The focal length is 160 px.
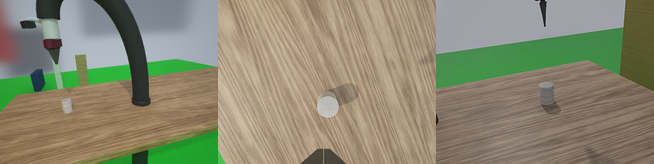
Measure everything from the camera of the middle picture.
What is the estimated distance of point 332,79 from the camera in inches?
14.00

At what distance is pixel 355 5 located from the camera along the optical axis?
1.106ft

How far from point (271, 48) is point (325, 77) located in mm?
132

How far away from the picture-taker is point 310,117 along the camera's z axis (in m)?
0.366

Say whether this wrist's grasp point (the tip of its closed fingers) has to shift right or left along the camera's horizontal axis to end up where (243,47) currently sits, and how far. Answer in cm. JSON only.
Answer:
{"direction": "left", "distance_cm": 17.8}

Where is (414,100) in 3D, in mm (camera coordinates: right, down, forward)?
(203, 44, 367)

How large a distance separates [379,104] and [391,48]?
0.417 ft

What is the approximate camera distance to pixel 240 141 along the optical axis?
1.209 feet

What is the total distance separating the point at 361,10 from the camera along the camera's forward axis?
33.9 cm

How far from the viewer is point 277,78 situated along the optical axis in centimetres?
35.2

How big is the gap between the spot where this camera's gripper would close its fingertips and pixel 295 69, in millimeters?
234

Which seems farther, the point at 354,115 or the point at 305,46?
the point at 354,115

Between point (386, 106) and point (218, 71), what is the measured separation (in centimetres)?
38.4

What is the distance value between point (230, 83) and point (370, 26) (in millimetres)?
331

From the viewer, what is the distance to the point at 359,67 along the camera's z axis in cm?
35.4

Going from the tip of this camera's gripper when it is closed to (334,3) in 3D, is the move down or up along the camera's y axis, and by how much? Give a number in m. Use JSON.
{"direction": "up", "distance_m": 0.228}

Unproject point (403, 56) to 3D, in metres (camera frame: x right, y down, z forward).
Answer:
(0.171, -0.057, 0.353)

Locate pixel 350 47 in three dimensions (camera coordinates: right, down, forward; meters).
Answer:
(0.052, -0.075, 0.348)

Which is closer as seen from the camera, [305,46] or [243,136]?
[305,46]

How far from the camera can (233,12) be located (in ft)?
1.090

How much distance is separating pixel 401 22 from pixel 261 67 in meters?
0.319

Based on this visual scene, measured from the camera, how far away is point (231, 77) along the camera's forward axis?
349 millimetres

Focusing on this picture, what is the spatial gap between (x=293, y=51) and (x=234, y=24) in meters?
0.134

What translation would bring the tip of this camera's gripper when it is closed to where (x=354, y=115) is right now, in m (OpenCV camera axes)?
(0.067, 0.014, 0.222)
